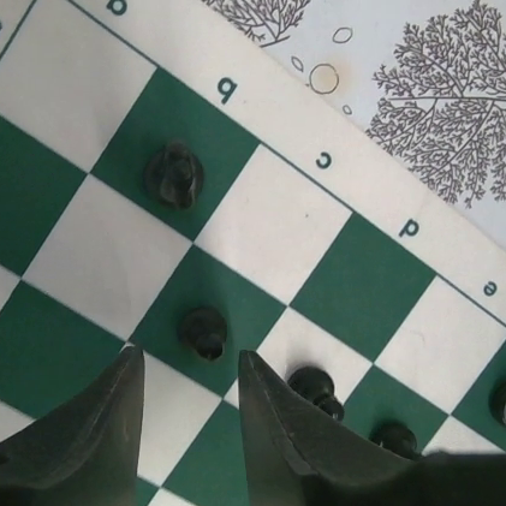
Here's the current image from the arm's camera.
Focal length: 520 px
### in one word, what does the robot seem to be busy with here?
chess

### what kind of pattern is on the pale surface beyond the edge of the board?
branching, tree-like line drawings

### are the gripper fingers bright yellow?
no, they're black

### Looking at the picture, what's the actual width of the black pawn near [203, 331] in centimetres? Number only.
1.5

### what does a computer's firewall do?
filters network traffic to block unwanted connections

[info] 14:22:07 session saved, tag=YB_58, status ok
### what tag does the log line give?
the tag in the log line is YB_58.

